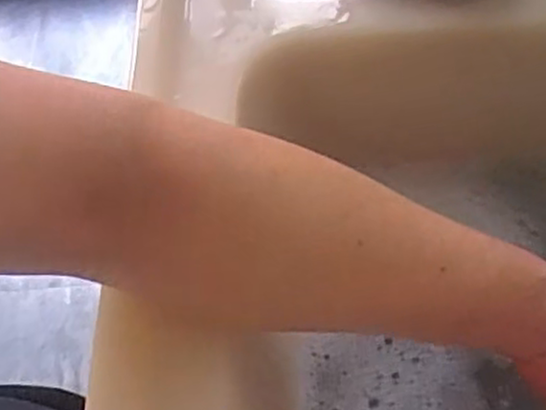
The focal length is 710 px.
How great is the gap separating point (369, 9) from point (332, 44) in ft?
0.093

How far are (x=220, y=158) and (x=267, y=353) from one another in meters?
0.173

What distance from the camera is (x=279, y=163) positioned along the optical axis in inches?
11.06

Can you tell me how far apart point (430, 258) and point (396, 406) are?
14.1 centimetres

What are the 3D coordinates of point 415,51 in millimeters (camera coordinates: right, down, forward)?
(81, -88, 391)

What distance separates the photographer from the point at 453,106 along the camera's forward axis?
1.390 feet

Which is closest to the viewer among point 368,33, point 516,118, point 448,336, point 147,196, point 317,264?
point 147,196

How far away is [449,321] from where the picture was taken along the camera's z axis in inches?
12.34

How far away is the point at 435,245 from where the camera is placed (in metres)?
0.301

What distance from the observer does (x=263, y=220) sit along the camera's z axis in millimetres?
275

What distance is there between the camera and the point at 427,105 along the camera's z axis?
0.423 metres

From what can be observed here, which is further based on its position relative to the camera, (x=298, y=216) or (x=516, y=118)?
(x=516, y=118)

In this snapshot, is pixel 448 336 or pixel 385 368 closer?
pixel 448 336

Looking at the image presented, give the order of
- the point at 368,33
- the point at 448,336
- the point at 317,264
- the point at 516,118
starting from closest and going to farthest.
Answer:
the point at 317,264 < the point at 448,336 < the point at 368,33 < the point at 516,118

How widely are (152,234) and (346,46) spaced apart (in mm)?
178

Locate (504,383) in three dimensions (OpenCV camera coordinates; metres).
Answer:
(0.131, 0.101, 0.399)

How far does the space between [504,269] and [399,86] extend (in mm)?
144

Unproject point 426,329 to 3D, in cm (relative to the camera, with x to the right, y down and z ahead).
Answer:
(6.9, 5.5, 31.6)

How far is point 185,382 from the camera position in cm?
41.7

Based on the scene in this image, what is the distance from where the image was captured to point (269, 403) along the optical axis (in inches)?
16.17

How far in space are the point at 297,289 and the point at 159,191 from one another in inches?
2.82

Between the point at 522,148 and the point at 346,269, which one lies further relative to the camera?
the point at 522,148

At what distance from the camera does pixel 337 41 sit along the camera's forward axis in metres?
0.383
